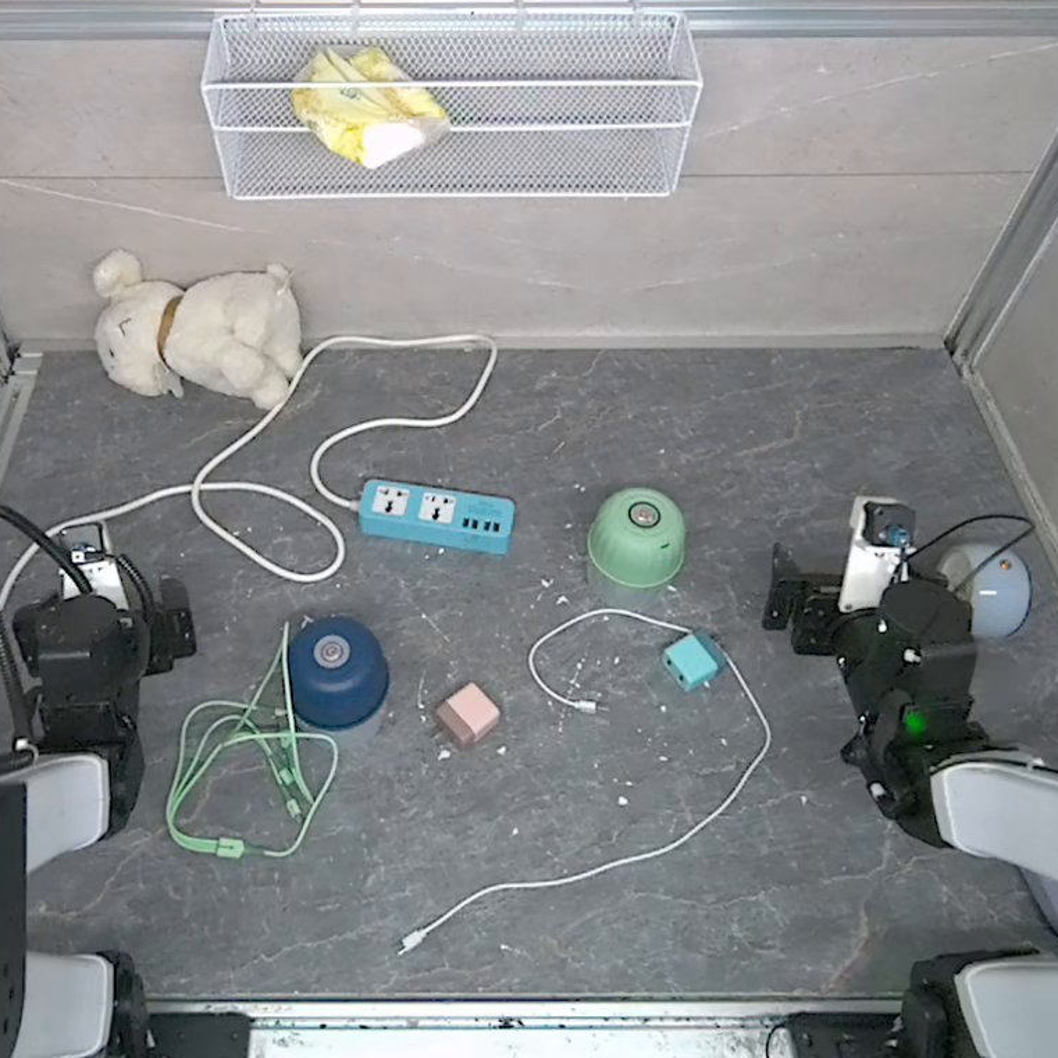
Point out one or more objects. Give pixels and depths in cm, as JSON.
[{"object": "thin white USB cable", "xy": [747, 688], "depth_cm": 94.6}, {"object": "yellow crumpled bag", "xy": [364, 103], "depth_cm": 86.5}, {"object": "cream plush toy", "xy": [249, 351], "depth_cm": 110.7}, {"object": "white wire mesh basket", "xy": [534, 91], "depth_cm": 92.8}]
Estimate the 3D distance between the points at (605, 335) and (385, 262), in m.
0.29
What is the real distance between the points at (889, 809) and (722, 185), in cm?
67.1
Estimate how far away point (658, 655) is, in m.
0.96
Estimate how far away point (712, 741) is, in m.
0.92
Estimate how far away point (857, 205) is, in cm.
111.7
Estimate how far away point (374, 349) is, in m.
1.23
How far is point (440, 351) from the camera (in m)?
1.23
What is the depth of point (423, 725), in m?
0.93
